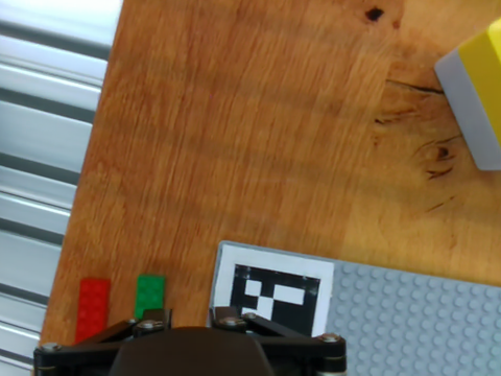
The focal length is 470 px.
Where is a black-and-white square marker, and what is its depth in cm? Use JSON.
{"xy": [276, 285], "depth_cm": 27.8}
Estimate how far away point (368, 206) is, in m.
0.277
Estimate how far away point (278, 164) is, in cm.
28.2
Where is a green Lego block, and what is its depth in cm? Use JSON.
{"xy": [150, 282], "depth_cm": 28.1}
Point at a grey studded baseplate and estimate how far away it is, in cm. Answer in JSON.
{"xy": [422, 324], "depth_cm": 27.3}
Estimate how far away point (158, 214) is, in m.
0.289
